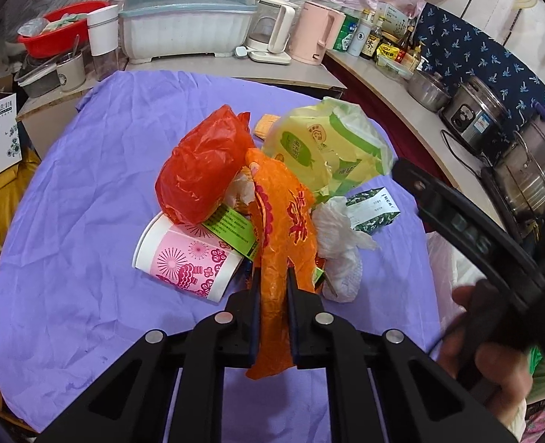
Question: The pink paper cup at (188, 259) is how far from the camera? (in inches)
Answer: Its depth is about 7 in.

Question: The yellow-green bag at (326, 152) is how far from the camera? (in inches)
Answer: Its depth is about 7 in.

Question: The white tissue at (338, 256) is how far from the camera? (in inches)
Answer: Its depth is about 9 in.

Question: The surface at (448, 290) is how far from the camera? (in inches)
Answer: Its depth is about 11 in.

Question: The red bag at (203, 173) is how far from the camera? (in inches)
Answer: Its depth is about 6 in.

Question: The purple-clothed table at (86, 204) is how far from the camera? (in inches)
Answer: Its depth is about 9 in.

